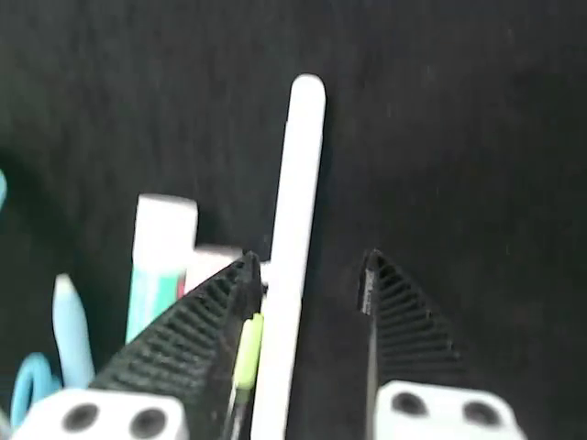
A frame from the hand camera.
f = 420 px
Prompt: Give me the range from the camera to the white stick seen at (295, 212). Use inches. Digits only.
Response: 5.8

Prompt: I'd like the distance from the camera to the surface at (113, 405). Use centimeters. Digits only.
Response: 7.5

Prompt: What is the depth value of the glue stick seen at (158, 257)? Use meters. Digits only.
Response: 0.144

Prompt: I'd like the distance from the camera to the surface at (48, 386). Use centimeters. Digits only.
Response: 15.4

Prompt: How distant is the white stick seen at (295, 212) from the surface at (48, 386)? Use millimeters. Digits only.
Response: 112

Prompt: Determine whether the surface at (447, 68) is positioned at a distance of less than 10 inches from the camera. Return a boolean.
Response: true

